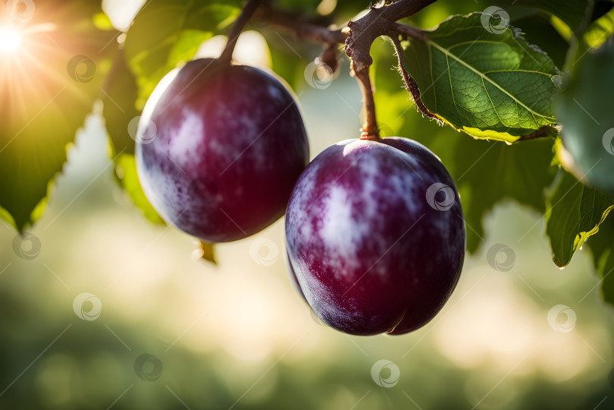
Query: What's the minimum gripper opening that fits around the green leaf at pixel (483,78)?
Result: Close to 30 mm.
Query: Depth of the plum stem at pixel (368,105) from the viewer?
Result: It's about 207 mm away.
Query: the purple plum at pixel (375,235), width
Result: roughly 50 mm
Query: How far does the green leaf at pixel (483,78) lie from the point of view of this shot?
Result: That's 189 mm.
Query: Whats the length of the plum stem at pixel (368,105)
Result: My estimate is 24 mm.
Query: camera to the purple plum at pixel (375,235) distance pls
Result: The purple plum at pixel (375,235) sits about 174 mm away.
